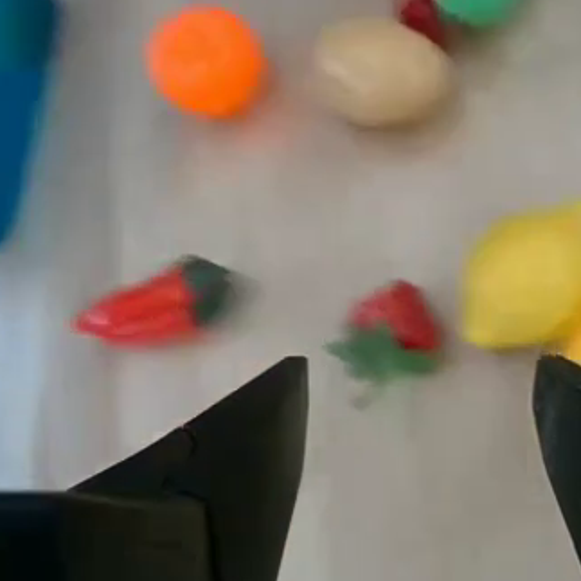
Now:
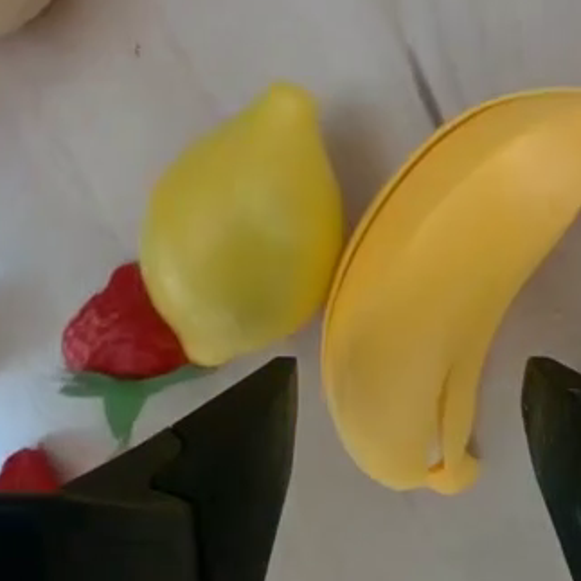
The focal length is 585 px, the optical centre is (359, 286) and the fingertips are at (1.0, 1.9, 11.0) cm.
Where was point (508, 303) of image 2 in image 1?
out of view
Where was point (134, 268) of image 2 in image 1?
[407, 283]
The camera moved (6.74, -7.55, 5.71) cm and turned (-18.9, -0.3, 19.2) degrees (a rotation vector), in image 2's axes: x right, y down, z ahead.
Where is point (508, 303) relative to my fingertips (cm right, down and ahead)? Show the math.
In image 1: out of view, so can't triangulate
Depth by eye ≈ 11.1 cm
Right of the camera = (x − centre x) × depth ÷ focal length = (508 − 359) × 11.1 ÷ 585 = 2.8 cm
Down from the camera = (y − centre y) × depth ÷ focal length = (303 − 286) × 11.1 ÷ 585 = 0.3 cm
From the fingertips = (right, down, depth) − fingertips = (2.8, 0.3, 11.1) − (1.0, 1.9, 11.0) = (1.8, -1.6, 0.1) cm
Between the fingers? maybe
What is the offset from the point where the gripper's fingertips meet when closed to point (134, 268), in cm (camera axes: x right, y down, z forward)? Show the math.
In image 1: (407, 283)
Lens distortion: small
With the camera's turn undone = (407, 283) rotated by (18.9, 0.3, -19.2) degrees = (376, 68)
Shift in x = 376 − 134 = 242 px
Pixels from centre = 376 − 359 = 17 px
Depth = (focal length × move right − pixels from centre × move ahead) ÷ shift = (585 × 6.74 − 17 × 5.71) ÷ 242 = (3942.9 − 97.07) ÷ 242 = 3845.83 ÷ 242 = 15.9 cm
Right of the camera = (x − centre x) × depth ÷ focal length = (134 − 359) × 15.9 ÷ 585 = -6.1 cm
Down from the camera = (y − centre y) × depth ÷ focal length = (268 − 286) × 15.9 ÷ 585 = -0.5 cm
From the fingertips = (right, down, depth) − fingertips = (-6.1, -0.5, 15.9) − (1.0, 1.9, 11.0) = (-7.1, -2.4, 4.9) cm
Between the fingers? no
